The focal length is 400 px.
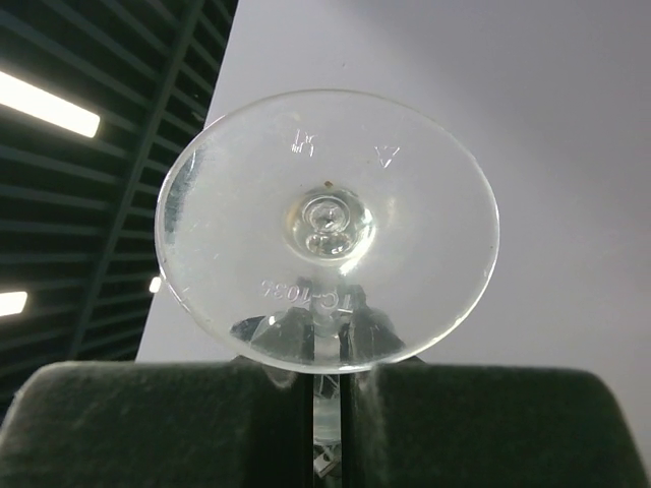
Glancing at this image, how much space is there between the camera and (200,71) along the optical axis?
246.4 centimetres

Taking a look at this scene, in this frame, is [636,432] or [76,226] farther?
[76,226]

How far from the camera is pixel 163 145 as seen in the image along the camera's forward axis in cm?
241.4

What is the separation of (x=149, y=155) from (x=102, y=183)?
1.083 feet

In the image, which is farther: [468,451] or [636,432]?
[636,432]

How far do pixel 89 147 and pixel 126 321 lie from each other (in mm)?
1238

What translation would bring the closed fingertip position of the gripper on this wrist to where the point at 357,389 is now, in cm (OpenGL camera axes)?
(0.4, 0.0, 10.6)

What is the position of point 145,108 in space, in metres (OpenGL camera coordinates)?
(-1.031, 0.781, -2.192)

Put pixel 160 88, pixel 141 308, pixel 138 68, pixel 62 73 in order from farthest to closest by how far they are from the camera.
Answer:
pixel 141 308 → pixel 160 88 → pixel 138 68 → pixel 62 73

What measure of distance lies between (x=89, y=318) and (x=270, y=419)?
2.75 m

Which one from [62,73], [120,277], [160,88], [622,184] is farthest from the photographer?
[120,277]

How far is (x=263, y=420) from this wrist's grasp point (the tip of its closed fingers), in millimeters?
109

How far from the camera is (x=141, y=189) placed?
2380 millimetres

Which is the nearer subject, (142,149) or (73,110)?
(73,110)

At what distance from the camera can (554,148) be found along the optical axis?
24.02 inches

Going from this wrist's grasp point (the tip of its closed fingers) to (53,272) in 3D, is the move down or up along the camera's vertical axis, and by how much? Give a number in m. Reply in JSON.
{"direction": "down", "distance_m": 0.106}

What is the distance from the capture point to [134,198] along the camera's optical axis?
2.36 m

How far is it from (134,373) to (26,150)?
84.97 inches

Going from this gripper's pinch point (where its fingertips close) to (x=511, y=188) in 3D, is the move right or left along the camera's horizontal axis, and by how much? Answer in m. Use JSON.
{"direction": "right", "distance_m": 0.282}

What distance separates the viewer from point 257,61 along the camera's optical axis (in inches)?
27.54

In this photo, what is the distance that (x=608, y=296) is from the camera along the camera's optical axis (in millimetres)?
600

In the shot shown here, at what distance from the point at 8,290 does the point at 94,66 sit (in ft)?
3.67

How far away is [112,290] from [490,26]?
251.7cm

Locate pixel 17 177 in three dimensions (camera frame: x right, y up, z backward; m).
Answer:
(-1.372, 0.314, -1.720)

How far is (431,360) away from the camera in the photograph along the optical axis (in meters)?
0.66

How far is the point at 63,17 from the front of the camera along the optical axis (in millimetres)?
1634

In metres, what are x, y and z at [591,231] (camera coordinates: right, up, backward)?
(0.395, 0.028, -0.602)
